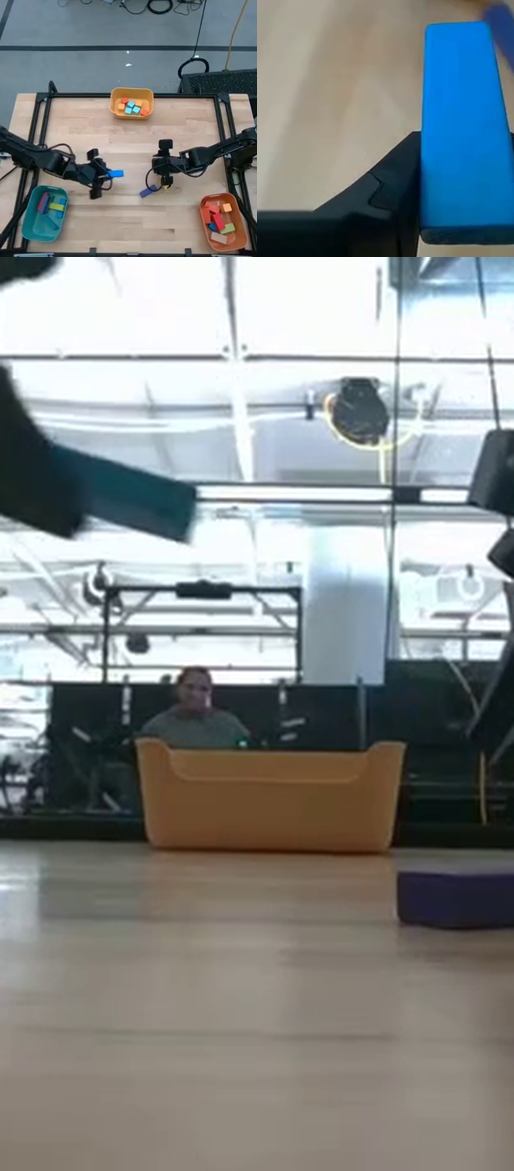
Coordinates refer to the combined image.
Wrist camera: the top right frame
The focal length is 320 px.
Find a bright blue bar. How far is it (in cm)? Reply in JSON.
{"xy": [464, 128], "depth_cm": 9.0}
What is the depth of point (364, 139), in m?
0.251
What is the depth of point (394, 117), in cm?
25.9
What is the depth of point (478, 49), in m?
0.109
